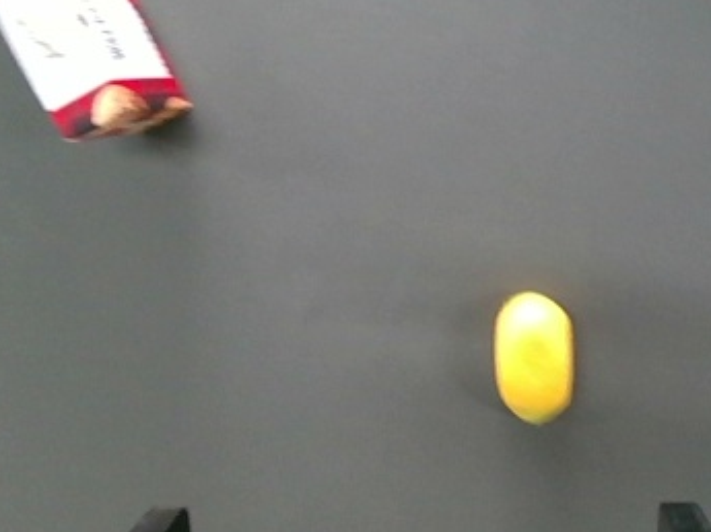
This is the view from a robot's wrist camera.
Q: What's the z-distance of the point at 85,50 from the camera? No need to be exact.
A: 0.48 m.
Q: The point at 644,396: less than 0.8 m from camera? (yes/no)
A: Yes.
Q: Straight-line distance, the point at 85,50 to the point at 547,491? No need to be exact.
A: 0.41 m.
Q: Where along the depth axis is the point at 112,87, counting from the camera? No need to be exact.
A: 0.47 m.
